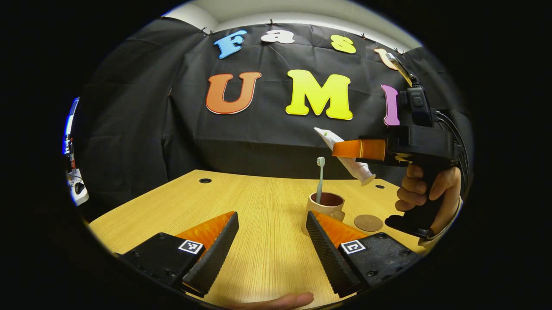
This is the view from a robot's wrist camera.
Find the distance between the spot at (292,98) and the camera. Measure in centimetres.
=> ~59.8 cm
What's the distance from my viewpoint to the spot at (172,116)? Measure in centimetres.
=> ~57.1 cm
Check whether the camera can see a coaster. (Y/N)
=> Y
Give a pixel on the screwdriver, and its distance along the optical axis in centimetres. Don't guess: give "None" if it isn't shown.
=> None
